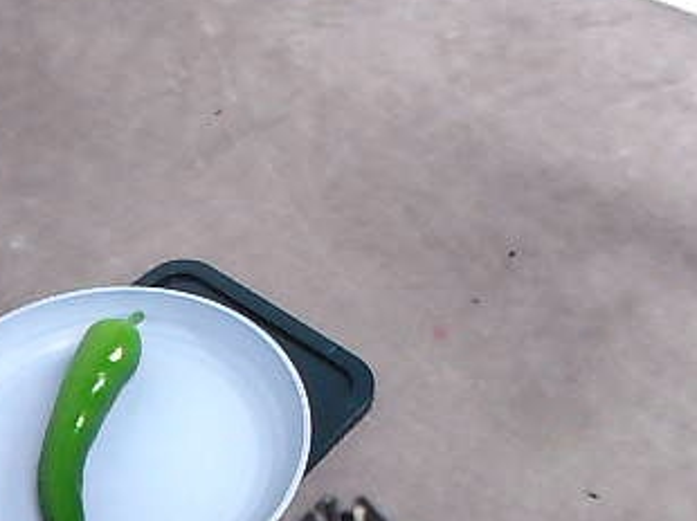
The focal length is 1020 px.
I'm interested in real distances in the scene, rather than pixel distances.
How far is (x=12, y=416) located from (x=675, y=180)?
0.47 meters

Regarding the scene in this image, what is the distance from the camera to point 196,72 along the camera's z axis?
79.3cm

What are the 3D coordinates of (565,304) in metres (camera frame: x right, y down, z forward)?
(0.135, 0.027, 0.634)

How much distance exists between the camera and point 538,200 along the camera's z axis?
27.83 inches

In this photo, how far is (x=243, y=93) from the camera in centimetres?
77.7

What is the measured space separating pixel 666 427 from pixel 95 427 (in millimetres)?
312

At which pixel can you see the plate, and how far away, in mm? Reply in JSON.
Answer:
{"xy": [216, 439], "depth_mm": 536}

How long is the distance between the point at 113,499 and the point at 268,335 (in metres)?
0.12

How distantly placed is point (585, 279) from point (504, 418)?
13.3cm

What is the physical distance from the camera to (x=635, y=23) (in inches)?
35.01

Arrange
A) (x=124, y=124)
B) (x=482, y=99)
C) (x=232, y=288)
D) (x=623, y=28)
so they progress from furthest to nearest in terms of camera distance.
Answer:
(x=623, y=28), (x=482, y=99), (x=124, y=124), (x=232, y=288)

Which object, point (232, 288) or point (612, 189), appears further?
point (612, 189)

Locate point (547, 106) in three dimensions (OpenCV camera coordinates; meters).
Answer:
(0.152, -0.117, 0.791)

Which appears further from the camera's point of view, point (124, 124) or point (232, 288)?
point (124, 124)

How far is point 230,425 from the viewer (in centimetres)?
54.3

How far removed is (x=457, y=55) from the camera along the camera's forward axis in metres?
0.84

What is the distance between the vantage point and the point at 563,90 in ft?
2.65

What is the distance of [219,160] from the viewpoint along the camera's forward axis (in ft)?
2.35
